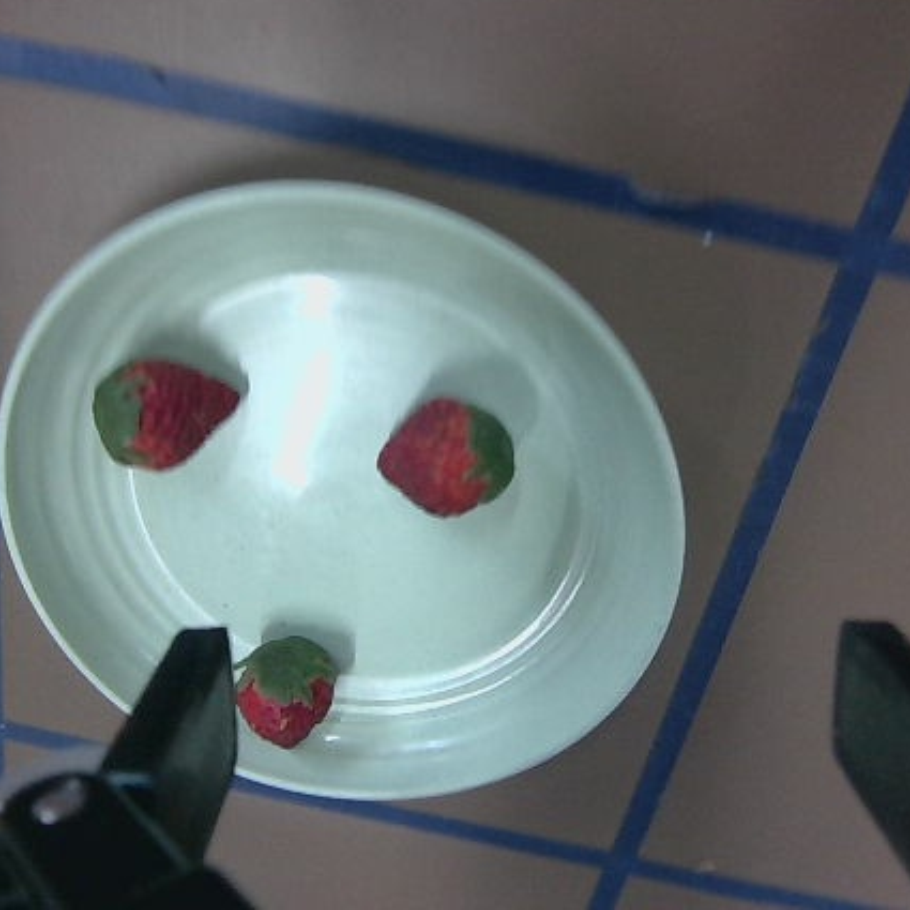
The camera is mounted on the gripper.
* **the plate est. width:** 194 millimeters.
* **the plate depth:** 317 millimeters.
